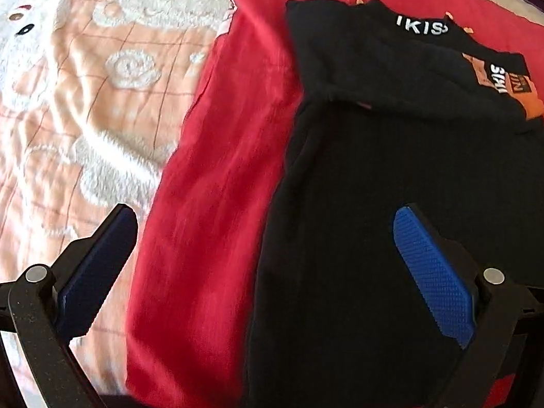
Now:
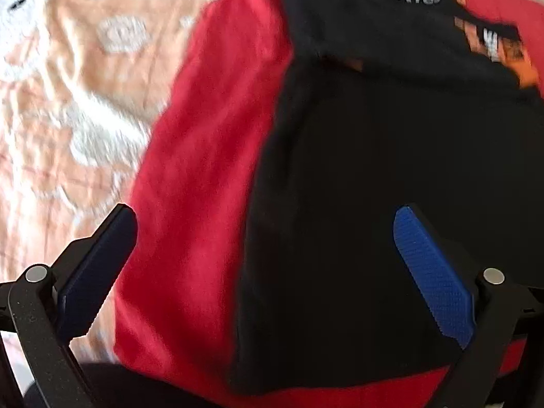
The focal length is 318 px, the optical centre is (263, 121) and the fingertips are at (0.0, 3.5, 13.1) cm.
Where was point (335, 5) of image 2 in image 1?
[345, 44]
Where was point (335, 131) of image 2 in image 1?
[344, 177]
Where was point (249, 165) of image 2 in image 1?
[260, 213]
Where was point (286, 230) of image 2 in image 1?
[295, 280]
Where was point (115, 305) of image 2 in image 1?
[127, 342]
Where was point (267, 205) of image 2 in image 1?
[277, 254]
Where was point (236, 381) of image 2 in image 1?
out of view
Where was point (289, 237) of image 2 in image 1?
[298, 286]
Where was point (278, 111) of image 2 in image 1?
[288, 157]
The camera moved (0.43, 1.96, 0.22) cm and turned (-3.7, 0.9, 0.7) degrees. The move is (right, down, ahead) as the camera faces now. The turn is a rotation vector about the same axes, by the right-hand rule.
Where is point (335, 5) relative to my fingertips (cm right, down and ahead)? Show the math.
Same point in image 1: (345, 44)
Lens distortion: too large to triangulate
Depth by eye ≈ 32.4 cm
Right of the camera ≈ 7.8 cm
Down from the camera ≈ -12.6 cm
Offset = (right, down, depth) − fingertips = (7.8, -12.6, 32.4) − (0.0, 3.5, 13.1) = (7.8, -16.1, 19.3) cm
Between the fingers? no
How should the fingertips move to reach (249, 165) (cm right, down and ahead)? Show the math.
Same point in image 1: (260, 213)
Lens distortion: too large to triangulate
Depth by eye ≈ 21.9 cm
Right of the camera = (x − centre x) × depth / focal length = (249 − 263) × 21.9 / 318 = -1.0 cm
Down from the camera = (y − centre y) × depth / focal length = (165 − 121) × 21.9 / 318 = 3.0 cm
Offset = (right, down, depth) − fingertips = (-1.0, 3.0, 21.9) − (0.0, 3.5, 13.1) = (-1.0, -0.5, 8.8) cm
Between the fingers? no
